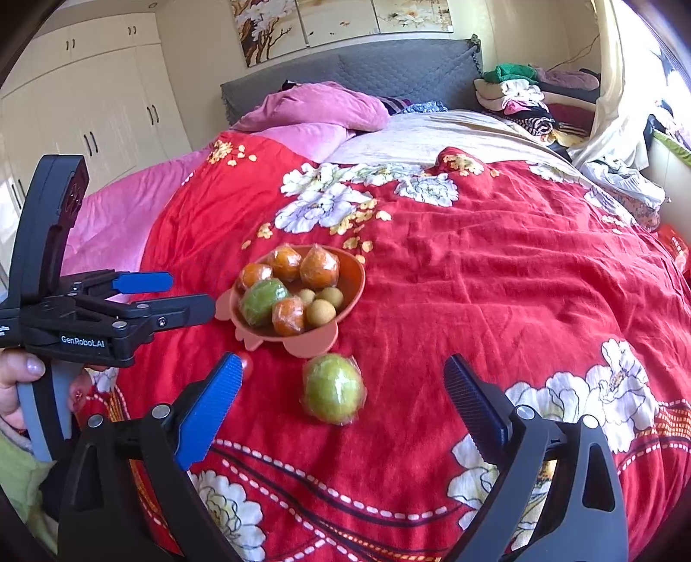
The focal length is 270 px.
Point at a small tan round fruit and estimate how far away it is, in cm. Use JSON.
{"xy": [320, 313], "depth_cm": 22.3}
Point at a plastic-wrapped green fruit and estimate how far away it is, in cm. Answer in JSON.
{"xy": [258, 303], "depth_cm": 24.4}
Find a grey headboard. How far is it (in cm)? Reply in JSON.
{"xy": [416, 71], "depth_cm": 139.1}
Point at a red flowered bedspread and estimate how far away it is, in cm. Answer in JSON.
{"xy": [512, 266], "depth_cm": 22.0}
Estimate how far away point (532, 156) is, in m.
0.535
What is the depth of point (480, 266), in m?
0.234
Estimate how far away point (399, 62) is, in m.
1.383
